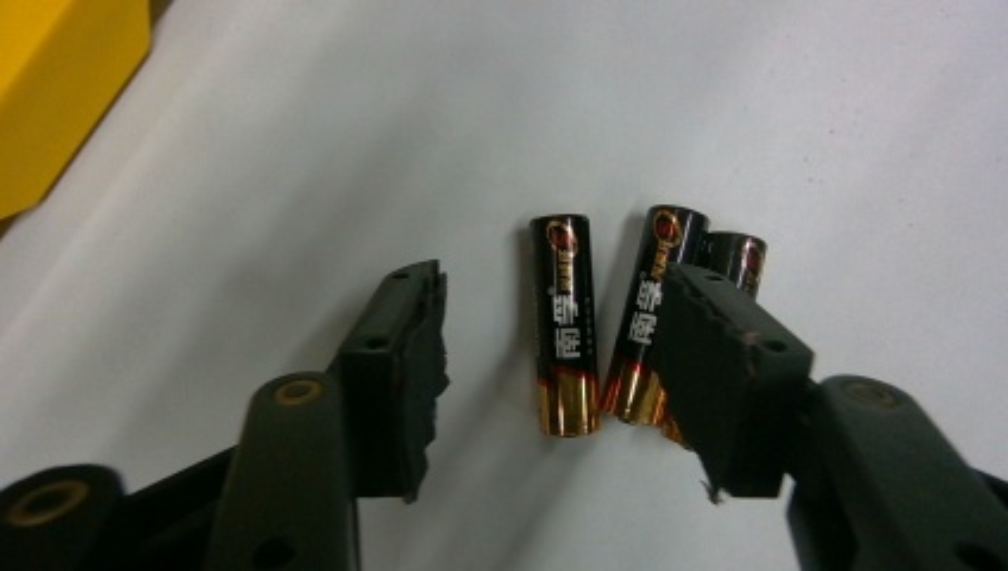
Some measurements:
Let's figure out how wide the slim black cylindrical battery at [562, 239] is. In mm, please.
The slim black cylindrical battery at [562, 239]: about 12mm.
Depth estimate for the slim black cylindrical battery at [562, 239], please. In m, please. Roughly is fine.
0.11m, roughly.
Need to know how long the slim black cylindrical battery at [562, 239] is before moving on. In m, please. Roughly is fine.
I'd say 0.05m.
